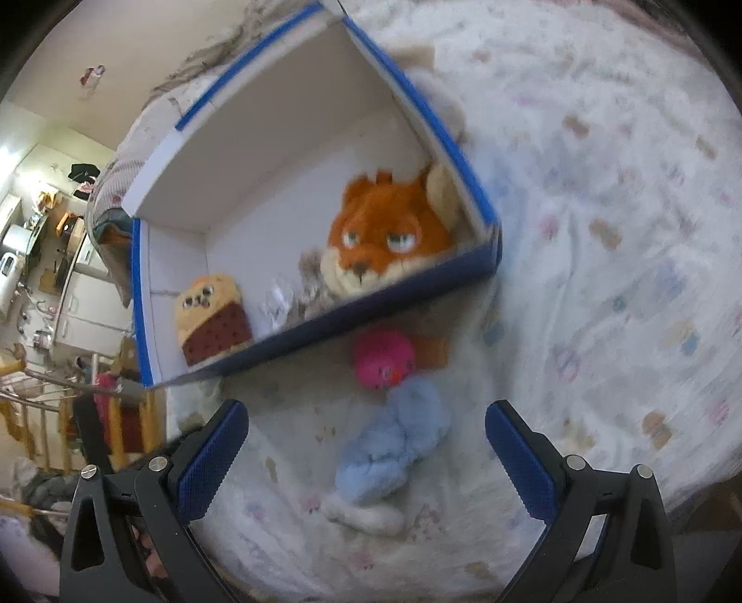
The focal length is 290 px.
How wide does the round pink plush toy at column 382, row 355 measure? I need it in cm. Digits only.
4.3

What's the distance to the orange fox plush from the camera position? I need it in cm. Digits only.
18.6

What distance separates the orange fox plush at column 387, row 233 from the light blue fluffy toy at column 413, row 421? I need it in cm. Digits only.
12.4

